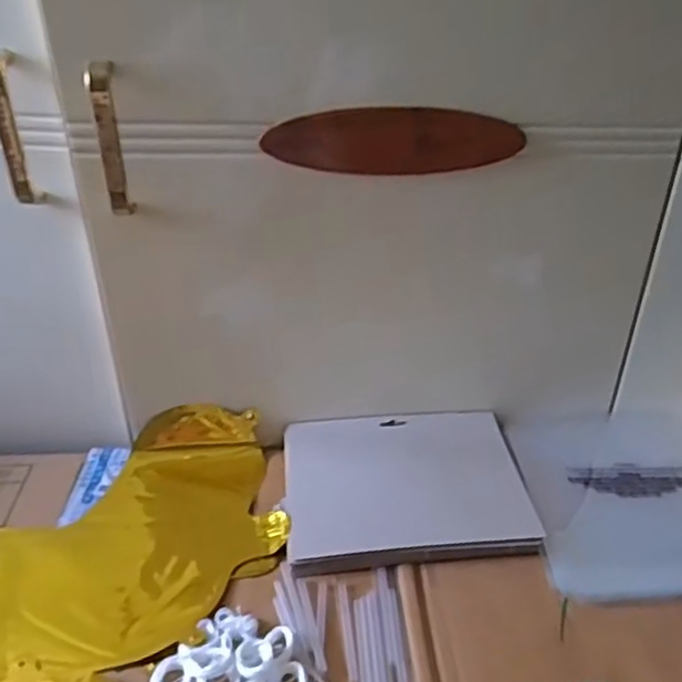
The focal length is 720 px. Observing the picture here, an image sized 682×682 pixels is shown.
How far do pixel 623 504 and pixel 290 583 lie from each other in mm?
295

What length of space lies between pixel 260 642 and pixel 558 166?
454 mm

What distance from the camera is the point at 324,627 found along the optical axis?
1.632ft

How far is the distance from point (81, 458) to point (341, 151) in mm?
354

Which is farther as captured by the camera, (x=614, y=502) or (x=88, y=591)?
(x=614, y=502)

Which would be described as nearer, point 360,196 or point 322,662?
point 322,662

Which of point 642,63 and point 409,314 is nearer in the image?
point 642,63

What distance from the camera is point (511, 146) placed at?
0.55 metres

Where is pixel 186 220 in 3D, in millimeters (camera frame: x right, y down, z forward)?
(-145, -114, 714)

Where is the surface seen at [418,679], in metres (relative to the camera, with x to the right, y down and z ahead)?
(0.052, 0.225, 0.464)

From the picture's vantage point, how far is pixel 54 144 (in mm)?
547

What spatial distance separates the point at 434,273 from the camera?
695 millimetres

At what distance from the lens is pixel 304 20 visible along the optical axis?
706mm

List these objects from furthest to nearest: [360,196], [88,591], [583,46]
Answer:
[360,196], [583,46], [88,591]

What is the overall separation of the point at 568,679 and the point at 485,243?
0.38m

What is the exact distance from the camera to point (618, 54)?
570 mm

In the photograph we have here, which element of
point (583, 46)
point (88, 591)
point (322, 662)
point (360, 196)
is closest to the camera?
point (322, 662)

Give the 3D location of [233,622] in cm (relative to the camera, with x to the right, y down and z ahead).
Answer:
(-7.3, 19.5, 49.6)

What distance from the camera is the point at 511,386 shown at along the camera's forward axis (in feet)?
2.30

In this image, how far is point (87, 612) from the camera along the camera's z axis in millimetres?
508

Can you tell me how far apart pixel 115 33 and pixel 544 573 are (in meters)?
0.63

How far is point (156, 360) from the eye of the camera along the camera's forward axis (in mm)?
730

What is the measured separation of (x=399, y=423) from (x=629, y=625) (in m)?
0.27
